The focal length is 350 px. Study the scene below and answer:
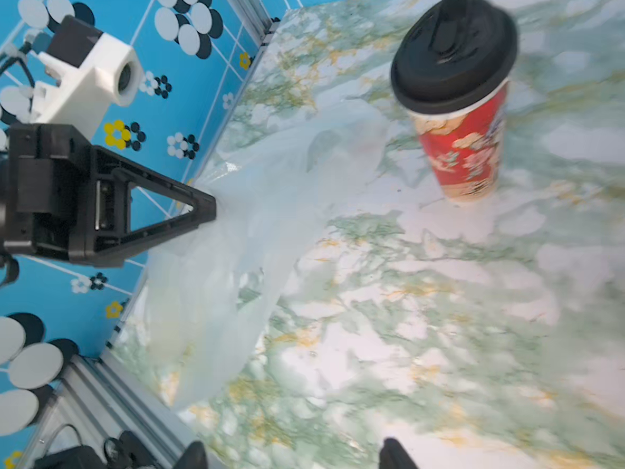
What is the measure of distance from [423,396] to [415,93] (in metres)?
0.256

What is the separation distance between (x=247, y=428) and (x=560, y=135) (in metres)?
0.456

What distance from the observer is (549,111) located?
16.47 inches

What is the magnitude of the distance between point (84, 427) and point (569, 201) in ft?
2.258

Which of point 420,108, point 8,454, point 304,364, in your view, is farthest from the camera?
point 8,454

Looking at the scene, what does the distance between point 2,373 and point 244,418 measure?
411 millimetres

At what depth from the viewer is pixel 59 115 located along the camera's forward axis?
0.211m

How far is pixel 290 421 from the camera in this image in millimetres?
383

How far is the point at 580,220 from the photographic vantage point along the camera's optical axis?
1.177 feet

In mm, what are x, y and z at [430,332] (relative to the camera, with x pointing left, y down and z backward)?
(-119, 94, -368)

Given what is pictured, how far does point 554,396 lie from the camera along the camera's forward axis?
307 mm

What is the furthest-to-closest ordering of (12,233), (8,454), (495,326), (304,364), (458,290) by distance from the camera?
(8,454)
(304,364)
(458,290)
(495,326)
(12,233)

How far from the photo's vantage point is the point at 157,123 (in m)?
0.621

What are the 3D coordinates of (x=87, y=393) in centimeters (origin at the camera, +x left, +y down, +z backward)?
(36.5, 24.1, -52.9)

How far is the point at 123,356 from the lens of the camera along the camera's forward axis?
531 mm

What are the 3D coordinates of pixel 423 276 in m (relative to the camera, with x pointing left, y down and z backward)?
(-0.120, 0.044, -0.395)

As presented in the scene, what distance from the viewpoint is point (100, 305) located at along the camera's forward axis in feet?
1.938

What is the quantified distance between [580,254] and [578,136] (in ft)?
0.403

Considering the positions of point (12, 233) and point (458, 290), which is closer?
point (12, 233)

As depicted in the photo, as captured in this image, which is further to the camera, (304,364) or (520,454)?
(304,364)

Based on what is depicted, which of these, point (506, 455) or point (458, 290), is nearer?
point (506, 455)

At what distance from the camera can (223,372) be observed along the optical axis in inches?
17.53

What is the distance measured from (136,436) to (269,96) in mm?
550
